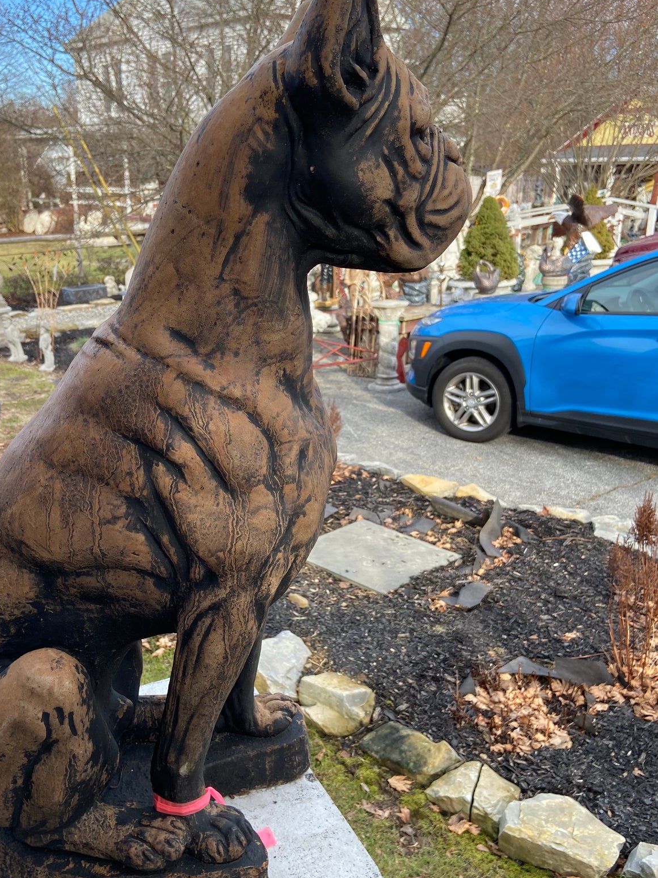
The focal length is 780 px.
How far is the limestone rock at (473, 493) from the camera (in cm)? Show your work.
Opposite edges: (455, 491), (496, 497)
True size: about 30.5 cm
Apparent size = sqrt((496 - 455)^2 + (497 - 491)^2) = 41 px
Depth = focal length * true size / apparent size = 780 * 30.5 / 41 = 580.2 cm
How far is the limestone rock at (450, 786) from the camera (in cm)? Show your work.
Opposite edges: (480, 762), (466, 818)
True size: about 23.1 cm
Apparent size = sqrt((480 - 466)^2 + (818 - 762)^2) = 58 px
Depth = focal length * true size / apparent size = 780 * 23.1 / 58 = 310.7 cm
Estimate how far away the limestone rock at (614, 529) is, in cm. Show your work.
Opposite edges: (591, 520), (629, 533)
True size: about 27.3 cm
Apparent size = sqrt((629 - 591)^2 + (533 - 520)^2) = 40 px
Depth = focal length * true size / apparent size = 780 * 27.3 / 40 = 532.4 cm
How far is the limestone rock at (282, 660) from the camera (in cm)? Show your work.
Opposite edges: (289, 630), (278, 693)
True size: about 31.1 cm
Apparent size = sqrt((289 - 278)^2 + (693 - 630)^2) = 64 px
Depth = focal length * true size / apparent size = 780 * 31.1 / 64 = 379.0 cm
